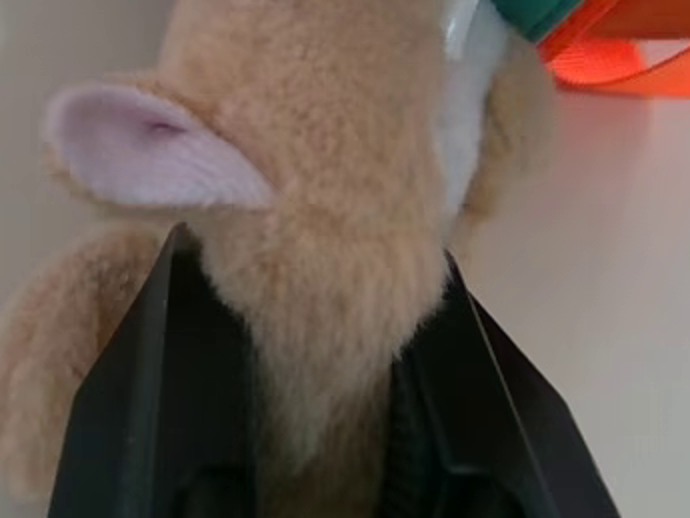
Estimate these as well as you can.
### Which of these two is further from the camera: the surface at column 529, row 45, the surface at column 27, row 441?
the surface at column 529, row 45

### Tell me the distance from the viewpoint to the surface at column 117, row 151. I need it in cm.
approximately 6.7cm

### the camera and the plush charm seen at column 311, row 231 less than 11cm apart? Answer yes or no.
yes

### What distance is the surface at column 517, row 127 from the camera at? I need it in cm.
approximately 9.8cm

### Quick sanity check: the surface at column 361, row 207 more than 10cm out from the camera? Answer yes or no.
no

